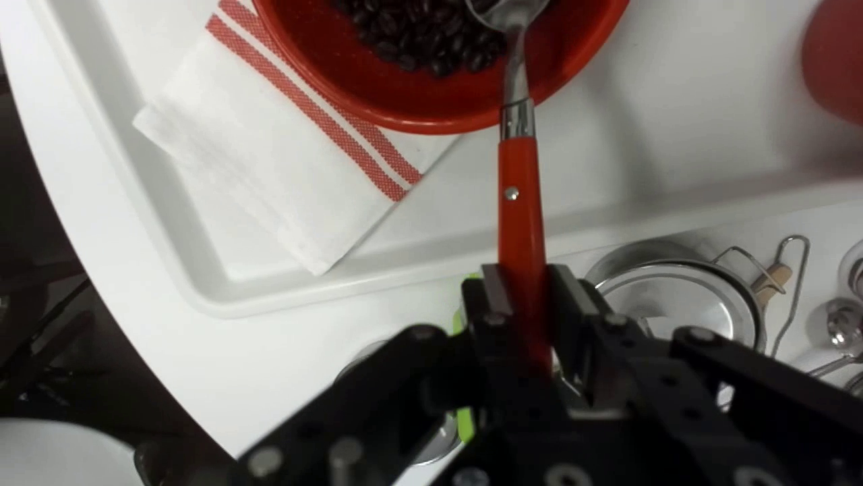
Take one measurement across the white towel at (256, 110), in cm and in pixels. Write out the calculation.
Real size ≈ 14.6 cm
Edges: (185, 58), (389, 209)
Size in pixels = √((389 − 185)² + (209 − 58)²) = 254 px
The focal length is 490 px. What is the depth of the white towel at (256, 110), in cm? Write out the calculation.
Depth = focal length × real size ÷ size in pixels = 490 × 14.6 ÷ 254 = 28.2 cm
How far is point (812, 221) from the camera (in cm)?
28.6
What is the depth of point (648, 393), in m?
0.094
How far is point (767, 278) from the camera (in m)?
0.298
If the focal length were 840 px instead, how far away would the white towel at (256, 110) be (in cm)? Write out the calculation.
Depth = focal length × real size ÷ size in pixels = 840 × 14.6 ÷ 254 = 48.3 cm
